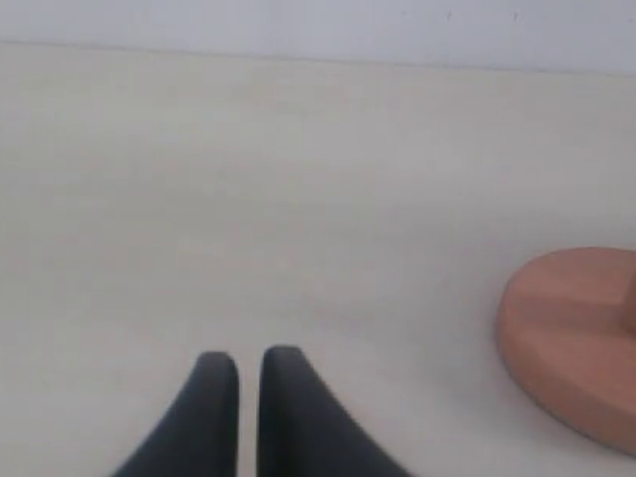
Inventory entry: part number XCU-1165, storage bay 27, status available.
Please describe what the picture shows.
The picture shows a pale, mostly empty surface with a rounded, flat reddish-brown object partly visible at the right and two dark gripper fingers at the bottom.
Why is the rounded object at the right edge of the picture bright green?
It is reddish-brown, not green.
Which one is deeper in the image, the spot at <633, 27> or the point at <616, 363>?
spot at <633, 27>
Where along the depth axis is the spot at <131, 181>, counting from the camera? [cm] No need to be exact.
51
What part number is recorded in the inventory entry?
The recorded part number is XCU-1165.
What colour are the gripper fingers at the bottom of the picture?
Dark grey or black.
